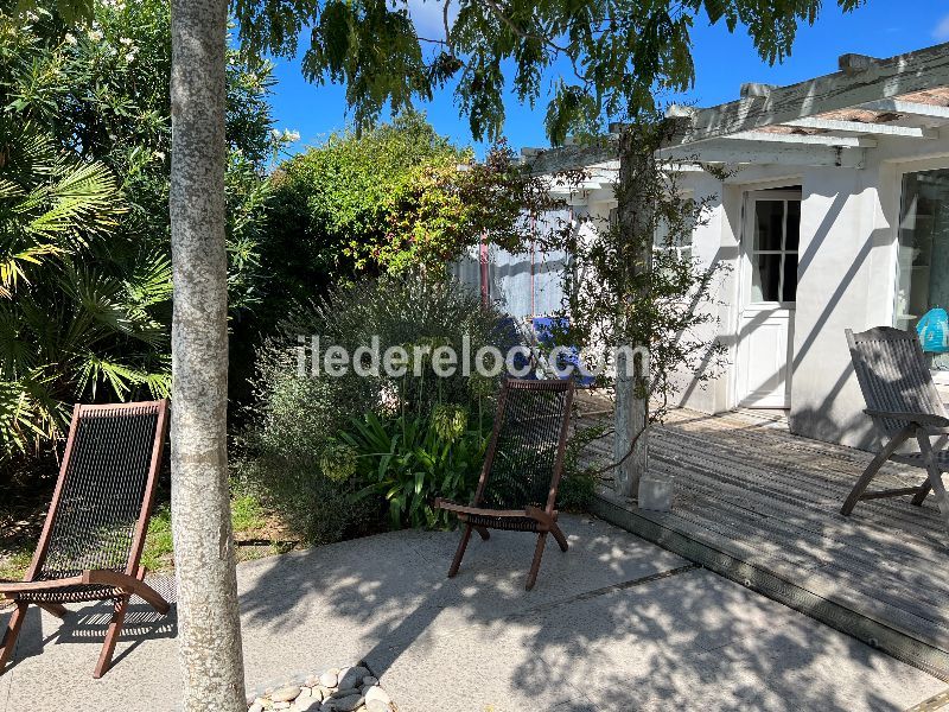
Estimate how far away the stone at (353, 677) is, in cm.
326.4
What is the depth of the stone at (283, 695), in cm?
309.7
